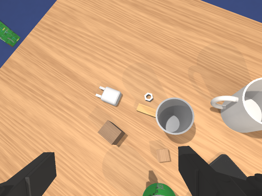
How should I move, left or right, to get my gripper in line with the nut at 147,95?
right
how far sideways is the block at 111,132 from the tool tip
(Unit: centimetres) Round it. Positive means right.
-3
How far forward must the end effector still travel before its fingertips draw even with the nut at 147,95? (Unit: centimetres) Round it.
32
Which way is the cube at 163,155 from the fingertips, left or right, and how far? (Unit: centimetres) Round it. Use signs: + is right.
8
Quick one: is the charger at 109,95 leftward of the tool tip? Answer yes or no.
yes
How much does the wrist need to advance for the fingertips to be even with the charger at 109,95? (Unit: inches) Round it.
13
